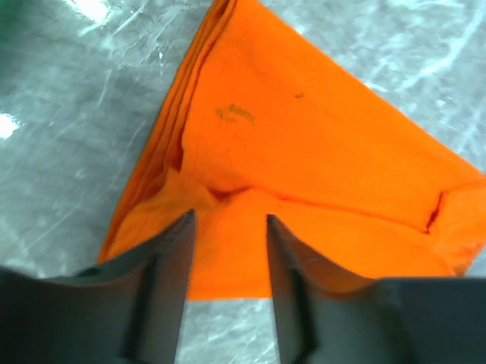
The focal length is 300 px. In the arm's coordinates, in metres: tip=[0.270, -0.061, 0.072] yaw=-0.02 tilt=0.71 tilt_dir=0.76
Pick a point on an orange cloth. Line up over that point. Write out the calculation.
Orange cloth: pixel (266, 129)
Where the gripper would land: (193, 185)
Gap right in the image ≈ 0.058 m
Gap up in the image ≈ 0.028 m
Image right, in the arm's axes = (cos(yaw), sin(yaw)) = (cos(-0.02), sin(-0.02)) = (1.000, -0.020)
Image up, in the arm's axes = (-sin(yaw), cos(yaw)) = (0.020, 1.000)
Move = gap right × image right + gap up × image up = 0.058 × (1.000, -0.020) + 0.028 × (0.020, 1.000) = (0.059, 0.027) m
Target = tip + move = (0.270, -0.061) + (0.059, 0.027) = (0.329, -0.034) m
Distance to move = √(0.059² + 0.027²) = 0.065 m
Lined up to begin with (within 0.02 m)? 0.065 ≥ 0.02, so no
